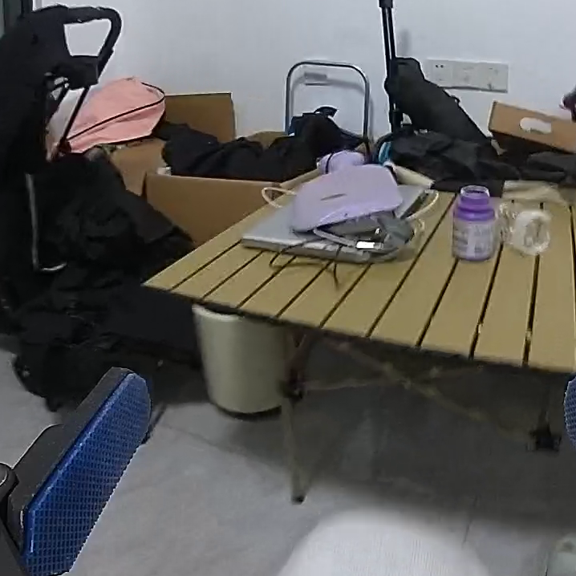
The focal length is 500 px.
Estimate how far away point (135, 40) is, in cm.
177.0
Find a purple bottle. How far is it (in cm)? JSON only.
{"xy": [472, 216], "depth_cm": 68.0}
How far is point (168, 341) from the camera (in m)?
0.982
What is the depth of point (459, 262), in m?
0.703
